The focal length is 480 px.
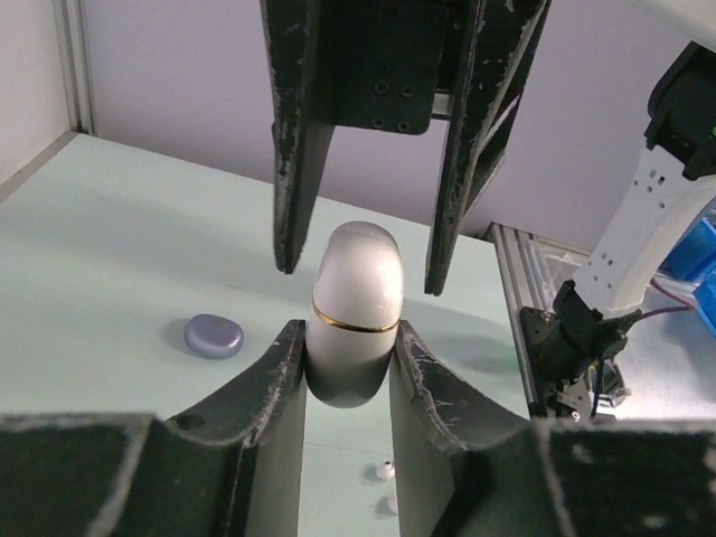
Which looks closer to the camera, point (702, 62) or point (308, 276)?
point (702, 62)

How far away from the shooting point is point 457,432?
6.9cm

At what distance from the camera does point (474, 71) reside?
0.128m

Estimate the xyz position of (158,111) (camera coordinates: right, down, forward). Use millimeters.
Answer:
(-327, -257, 784)

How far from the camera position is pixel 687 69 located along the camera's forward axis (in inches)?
15.00

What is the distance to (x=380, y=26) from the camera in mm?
160

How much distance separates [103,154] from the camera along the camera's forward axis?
2.409ft

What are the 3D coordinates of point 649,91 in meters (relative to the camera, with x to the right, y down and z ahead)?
(0.434, -0.264, 0.711)

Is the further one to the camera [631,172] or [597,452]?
[631,172]

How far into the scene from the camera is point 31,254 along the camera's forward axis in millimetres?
566

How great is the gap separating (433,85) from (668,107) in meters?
0.332

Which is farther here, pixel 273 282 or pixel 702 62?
pixel 273 282

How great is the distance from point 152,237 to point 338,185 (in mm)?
338

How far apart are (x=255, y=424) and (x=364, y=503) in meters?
0.433

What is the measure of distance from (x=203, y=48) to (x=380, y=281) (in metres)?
0.724

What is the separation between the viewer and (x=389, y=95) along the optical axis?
176 millimetres

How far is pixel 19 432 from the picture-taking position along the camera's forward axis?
0.107 feet

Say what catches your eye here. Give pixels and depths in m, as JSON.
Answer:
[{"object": "white charging case", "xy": [356, 286], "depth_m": 0.115}]
